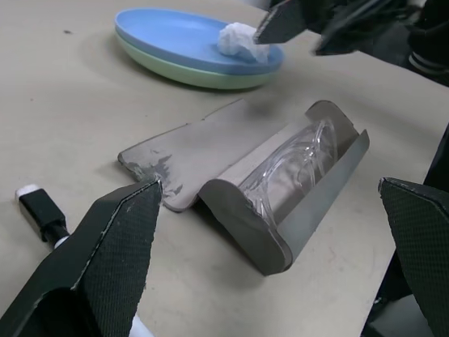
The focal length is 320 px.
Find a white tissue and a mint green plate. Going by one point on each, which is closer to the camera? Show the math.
White tissue: at (235, 39), depth ≈ 32.4 cm
Mint green plate: at (187, 75), depth ≈ 27.1 cm
Depths: 27.1 < 32.4
Closer to the camera: mint green plate
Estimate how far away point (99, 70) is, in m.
0.274
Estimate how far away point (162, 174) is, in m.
0.184
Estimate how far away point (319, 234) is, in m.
0.182
